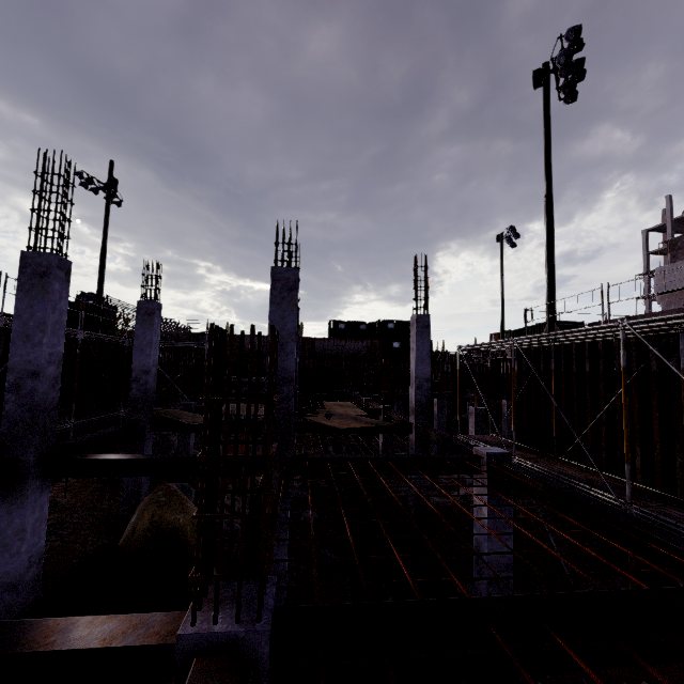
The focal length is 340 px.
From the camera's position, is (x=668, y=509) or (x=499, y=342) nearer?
(x=668, y=509)

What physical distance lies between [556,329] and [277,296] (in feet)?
36.2

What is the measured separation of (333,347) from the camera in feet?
131

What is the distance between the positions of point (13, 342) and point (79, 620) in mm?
6580

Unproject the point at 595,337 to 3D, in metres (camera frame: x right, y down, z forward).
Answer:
(7.70, -0.15, 10.38)

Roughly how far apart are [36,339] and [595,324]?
1576 centimetres

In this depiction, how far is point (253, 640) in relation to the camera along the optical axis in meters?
2.29

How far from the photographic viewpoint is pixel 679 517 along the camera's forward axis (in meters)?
6.77

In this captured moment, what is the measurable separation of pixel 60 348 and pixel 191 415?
6.48 meters

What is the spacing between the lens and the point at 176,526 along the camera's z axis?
8180mm

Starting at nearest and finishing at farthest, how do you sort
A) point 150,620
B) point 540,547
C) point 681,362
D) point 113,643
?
point 113,643
point 150,620
point 681,362
point 540,547

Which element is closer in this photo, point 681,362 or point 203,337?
point 681,362

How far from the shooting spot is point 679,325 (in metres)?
7.75

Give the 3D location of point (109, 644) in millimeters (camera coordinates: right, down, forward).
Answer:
(-1584, 2064, 2330)

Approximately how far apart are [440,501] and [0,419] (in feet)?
56.6

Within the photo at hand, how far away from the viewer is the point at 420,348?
12961 millimetres

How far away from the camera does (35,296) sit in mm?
6914

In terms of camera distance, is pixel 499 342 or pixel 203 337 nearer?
pixel 499 342

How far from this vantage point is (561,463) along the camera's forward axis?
10.8 metres

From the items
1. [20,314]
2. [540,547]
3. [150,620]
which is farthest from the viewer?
[540,547]

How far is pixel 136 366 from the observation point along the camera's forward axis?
11719 millimetres

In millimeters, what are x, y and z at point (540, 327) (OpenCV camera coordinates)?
(15063, -1096, 25984)

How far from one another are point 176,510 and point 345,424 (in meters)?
5.63
